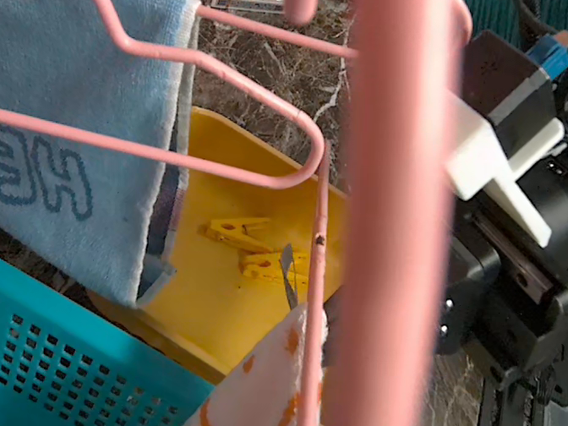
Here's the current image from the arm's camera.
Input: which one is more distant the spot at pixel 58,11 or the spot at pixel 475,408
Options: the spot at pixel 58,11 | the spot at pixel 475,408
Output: the spot at pixel 475,408
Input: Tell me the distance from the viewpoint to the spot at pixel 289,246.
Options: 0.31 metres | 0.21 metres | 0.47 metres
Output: 0.47 metres
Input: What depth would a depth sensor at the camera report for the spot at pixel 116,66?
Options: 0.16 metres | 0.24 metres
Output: 0.24 metres
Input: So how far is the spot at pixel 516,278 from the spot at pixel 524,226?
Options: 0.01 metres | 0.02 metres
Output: 0.02 metres
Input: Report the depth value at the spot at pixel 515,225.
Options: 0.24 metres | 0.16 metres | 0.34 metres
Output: 0.24 metres
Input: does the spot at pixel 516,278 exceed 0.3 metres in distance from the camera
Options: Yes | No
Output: No
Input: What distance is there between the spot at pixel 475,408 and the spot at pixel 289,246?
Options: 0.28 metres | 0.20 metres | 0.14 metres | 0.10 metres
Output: 0.20 metres
